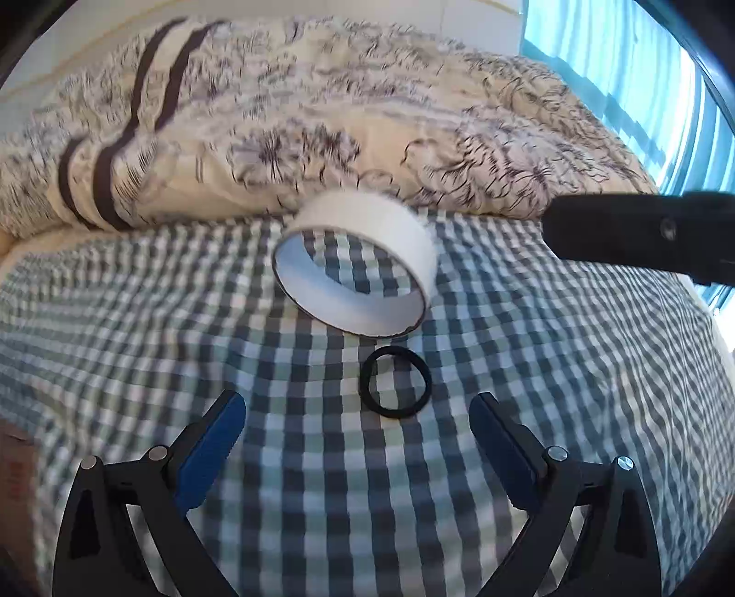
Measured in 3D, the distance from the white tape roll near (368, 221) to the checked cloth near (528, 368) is 12.8 centimetres.
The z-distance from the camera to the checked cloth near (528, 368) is 14.7 centimetres.
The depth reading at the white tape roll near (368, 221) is 10.8 centimetres.
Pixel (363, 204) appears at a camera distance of 11.3 centimetres.
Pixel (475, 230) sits 23.5 centimetres from the camera.
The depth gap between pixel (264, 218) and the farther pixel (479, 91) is 9.3 centimetres.
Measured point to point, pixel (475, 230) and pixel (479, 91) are 31.2 centimetres apart.
